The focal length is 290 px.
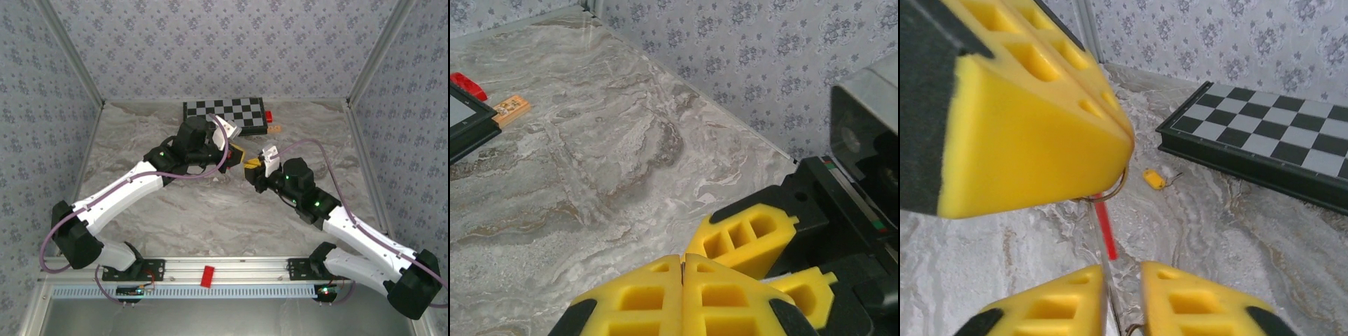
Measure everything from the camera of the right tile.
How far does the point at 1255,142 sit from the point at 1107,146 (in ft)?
1.352

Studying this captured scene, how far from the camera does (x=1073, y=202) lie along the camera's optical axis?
1.508 feet

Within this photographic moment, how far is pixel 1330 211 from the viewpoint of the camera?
14.57 inches

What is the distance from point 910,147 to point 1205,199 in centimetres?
40.0

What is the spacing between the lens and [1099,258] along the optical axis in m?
0.379

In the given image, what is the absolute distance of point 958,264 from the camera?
0.409m

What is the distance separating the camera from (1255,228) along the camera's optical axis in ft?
1.217

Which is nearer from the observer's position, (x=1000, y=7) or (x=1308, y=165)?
(x=1000, y=7)

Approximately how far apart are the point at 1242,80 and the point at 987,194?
2.129ft

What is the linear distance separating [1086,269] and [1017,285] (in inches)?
13.07

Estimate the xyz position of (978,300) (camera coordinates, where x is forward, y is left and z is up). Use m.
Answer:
(0.364, 0.182, -0.166)

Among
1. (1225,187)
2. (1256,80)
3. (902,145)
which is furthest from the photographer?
(1256,80)

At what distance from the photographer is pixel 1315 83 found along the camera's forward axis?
0.519 metres

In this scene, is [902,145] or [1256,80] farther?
[1256,80]

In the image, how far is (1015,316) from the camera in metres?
0.062

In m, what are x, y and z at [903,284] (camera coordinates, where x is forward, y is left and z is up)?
(0.401, 0.306, -0.161)

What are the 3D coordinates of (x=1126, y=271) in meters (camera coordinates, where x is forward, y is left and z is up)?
(0.359, -0.003, -0.126)

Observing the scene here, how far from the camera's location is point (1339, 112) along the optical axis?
1.453 feet

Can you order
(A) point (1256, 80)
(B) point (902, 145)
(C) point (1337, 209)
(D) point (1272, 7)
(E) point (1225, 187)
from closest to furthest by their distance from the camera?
(B) point (902, 145), (C) point (1337, 209), (E) point (1225, 187), (D) point (1272, 7), (A) point (1256, 80)

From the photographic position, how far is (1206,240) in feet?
1.219

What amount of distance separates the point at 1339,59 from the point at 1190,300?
1.848 ft

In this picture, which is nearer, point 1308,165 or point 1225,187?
point 1308,165

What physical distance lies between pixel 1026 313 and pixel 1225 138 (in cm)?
42.6
